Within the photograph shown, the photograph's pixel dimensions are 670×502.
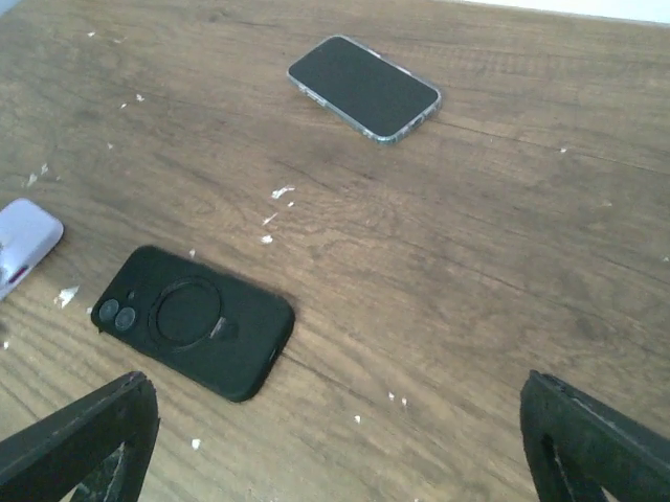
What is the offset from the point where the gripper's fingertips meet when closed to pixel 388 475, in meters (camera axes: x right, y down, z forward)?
(0.030, 0.093, 0.135)

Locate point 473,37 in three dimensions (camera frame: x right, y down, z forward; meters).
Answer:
(0.137, -0.208, 0.394)

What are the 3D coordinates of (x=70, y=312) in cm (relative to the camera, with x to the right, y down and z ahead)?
(-21.3, 5.0, 32.8)

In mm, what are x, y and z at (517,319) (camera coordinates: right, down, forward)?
(117, 44, 258)

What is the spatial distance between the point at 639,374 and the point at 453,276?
0.117m

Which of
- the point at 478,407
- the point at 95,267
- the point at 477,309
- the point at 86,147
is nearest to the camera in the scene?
the point at 478,407

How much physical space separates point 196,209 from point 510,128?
0.273m

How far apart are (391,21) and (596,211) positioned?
0.951ft

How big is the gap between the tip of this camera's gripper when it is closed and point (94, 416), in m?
0.050

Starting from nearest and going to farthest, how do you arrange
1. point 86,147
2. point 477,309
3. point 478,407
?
point 478,407 → point 477,309 → point 86,147

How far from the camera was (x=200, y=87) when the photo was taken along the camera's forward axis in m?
0.439

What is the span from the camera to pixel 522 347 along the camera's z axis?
24.9 centimetres

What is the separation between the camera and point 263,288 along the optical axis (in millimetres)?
305

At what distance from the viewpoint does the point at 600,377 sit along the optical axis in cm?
23.3

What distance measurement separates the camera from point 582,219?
0.282 metres

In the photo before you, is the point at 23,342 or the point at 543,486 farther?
the point at 23,342

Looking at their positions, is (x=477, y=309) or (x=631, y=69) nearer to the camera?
(x=477, y=309)

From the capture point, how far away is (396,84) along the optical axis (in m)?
0.367

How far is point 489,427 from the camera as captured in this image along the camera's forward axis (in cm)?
23.2

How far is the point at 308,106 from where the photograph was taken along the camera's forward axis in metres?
0.391

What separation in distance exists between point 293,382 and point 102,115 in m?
0.377

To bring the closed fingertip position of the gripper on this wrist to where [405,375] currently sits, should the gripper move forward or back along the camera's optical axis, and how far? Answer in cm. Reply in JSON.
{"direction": "forward", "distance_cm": 15.9}

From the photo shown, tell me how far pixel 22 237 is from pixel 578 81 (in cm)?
50.4

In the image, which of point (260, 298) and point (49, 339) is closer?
point (260, 298)

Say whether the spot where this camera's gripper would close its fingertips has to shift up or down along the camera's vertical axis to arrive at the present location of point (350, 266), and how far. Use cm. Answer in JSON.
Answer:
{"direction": "up", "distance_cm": 2.3}

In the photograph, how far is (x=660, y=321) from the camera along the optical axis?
0.791 ft

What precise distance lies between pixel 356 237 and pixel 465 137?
4.99 inches
